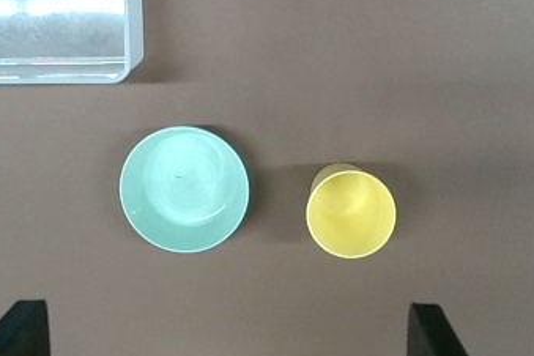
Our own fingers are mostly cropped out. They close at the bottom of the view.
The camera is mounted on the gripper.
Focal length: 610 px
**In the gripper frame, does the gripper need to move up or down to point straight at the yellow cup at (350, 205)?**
down

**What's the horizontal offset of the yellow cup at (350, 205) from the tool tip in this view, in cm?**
right 9.2

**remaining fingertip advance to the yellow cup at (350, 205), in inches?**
16.9

